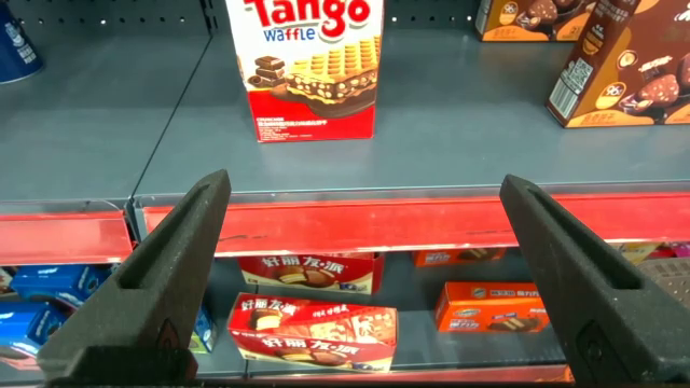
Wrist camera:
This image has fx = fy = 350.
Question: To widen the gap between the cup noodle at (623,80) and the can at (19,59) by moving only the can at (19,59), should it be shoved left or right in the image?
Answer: left

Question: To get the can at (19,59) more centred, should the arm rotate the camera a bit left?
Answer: yes

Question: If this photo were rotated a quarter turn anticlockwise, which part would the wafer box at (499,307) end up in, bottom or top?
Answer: top

